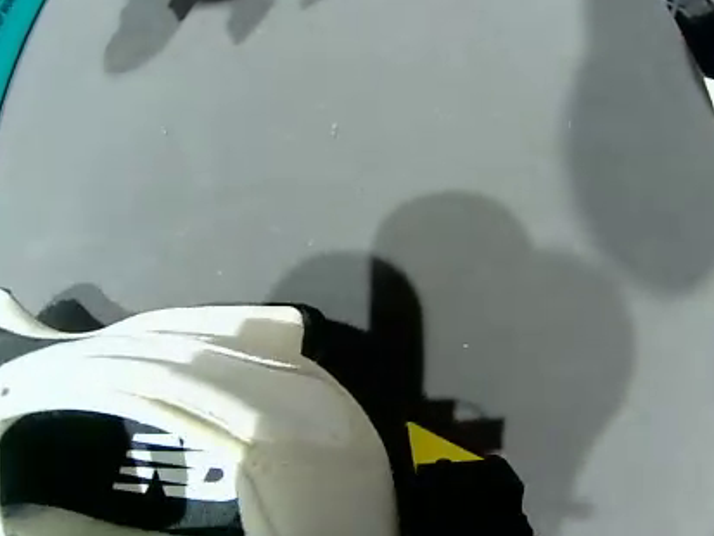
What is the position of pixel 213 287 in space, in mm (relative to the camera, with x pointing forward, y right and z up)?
(168, -70, -9)

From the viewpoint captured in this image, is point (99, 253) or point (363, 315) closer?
point (363, 315)

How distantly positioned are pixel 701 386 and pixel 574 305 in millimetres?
110

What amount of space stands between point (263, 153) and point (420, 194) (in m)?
0.08

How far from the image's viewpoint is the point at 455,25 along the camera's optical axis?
0.535ft

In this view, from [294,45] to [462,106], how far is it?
0.10 m

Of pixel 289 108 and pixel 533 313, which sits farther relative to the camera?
pixel 289 108

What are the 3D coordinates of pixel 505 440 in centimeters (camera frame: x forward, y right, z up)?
(14.6, 6.8, -8.0)

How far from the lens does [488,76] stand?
159 mm

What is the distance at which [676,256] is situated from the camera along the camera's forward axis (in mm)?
140

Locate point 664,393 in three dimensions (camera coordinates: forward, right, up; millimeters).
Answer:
(136, 164, -65)

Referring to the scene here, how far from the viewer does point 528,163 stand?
154 mm

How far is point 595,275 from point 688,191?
0.296 ft

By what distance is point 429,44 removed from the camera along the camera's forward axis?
0.538ft

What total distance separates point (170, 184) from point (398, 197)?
12.0cm

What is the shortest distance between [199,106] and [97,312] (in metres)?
0.13

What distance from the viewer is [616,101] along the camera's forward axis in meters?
0.15

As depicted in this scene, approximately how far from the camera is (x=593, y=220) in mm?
148

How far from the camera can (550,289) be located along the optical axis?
0.15 metres

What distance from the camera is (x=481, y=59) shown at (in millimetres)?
160
